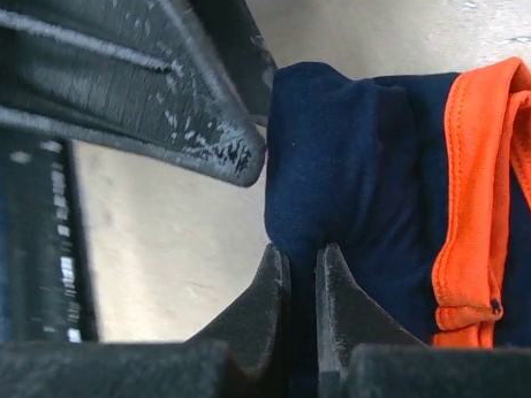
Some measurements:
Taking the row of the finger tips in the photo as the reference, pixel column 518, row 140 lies above it.
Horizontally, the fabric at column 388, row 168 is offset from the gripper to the right.
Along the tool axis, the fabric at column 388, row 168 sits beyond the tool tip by 1.5 cm.
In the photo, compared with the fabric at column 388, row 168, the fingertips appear lower.
